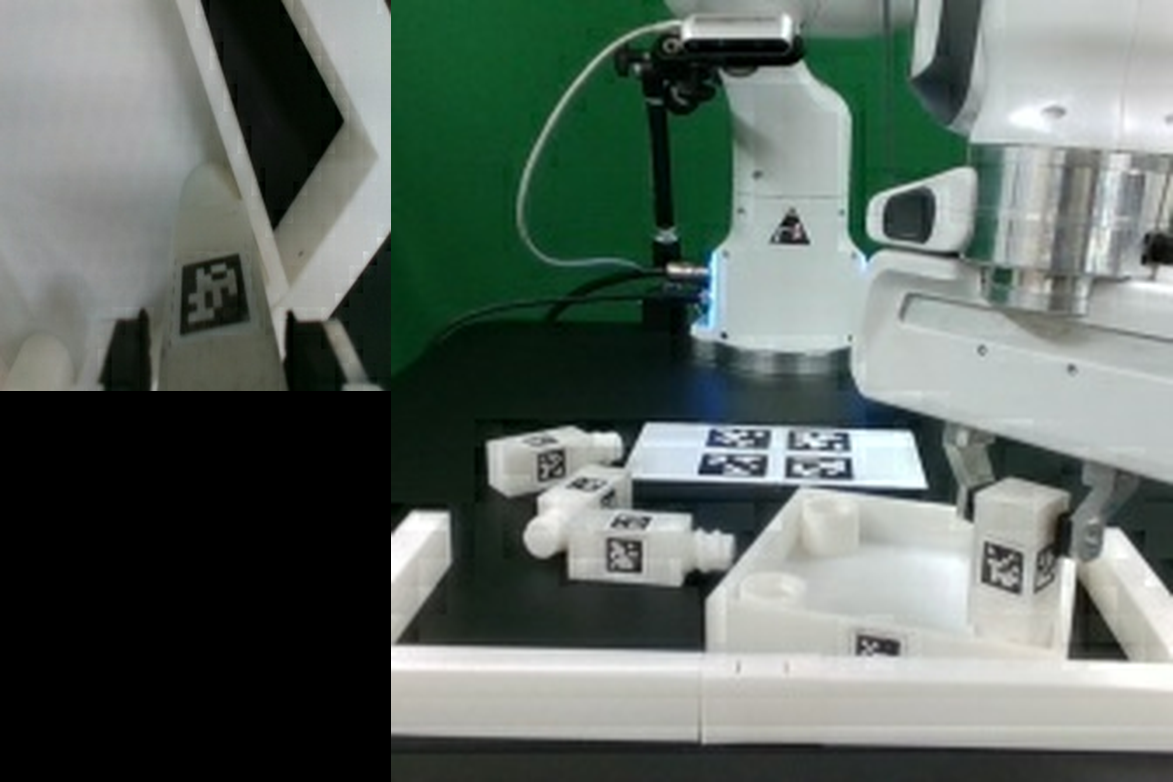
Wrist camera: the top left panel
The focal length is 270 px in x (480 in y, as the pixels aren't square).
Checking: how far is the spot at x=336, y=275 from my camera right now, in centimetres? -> ~12.5 centimetres
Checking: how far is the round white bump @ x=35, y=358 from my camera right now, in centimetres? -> ~15.6 centimetres
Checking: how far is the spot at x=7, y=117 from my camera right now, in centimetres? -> ~13.6 centimetres
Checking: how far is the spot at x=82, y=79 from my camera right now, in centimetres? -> ~13.3 centimetres
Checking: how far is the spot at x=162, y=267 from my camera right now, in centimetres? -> ~15.6 centimetres
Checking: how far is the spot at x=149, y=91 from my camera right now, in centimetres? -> ~13.4 centimetres
